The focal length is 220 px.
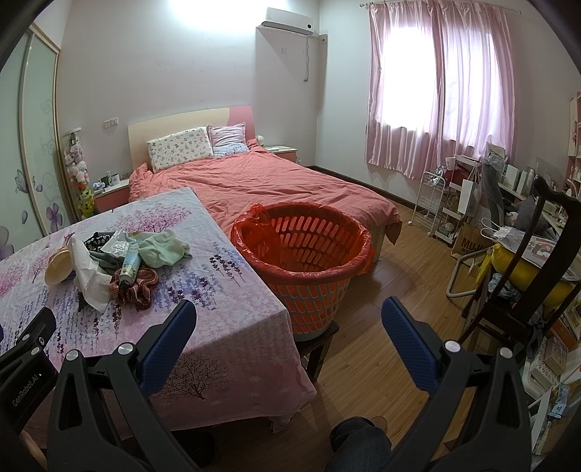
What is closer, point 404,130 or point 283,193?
point 283,193

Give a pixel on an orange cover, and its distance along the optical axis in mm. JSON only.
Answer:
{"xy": [276, 181], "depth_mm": 1489}

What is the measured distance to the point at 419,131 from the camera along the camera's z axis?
1865 mm

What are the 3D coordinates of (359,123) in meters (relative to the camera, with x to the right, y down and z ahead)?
(0.890, -1.470, 2.526)

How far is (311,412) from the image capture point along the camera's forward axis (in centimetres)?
68.5

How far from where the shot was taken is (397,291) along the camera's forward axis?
4.122 feet

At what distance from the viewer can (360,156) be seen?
2.725 metres

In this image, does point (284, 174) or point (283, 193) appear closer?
point (283, 193)

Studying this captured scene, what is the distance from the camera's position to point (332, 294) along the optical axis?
38.4 centimetres

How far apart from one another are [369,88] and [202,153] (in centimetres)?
205.3

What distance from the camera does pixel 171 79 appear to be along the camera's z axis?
5.505ft

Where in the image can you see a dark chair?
(523,276)

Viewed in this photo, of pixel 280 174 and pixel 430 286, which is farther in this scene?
pixel 280 174

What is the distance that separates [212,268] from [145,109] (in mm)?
2377

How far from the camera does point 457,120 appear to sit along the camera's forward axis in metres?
1.476

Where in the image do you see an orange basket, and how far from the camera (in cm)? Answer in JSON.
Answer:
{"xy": [301, 250], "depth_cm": 60.4}

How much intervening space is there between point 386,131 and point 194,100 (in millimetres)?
2196

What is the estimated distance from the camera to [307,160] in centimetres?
329.3

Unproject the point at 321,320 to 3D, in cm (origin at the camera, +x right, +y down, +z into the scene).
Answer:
(6.5, 17.3, 44.3)

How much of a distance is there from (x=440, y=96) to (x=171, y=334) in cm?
250.2

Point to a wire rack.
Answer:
(434, 203)
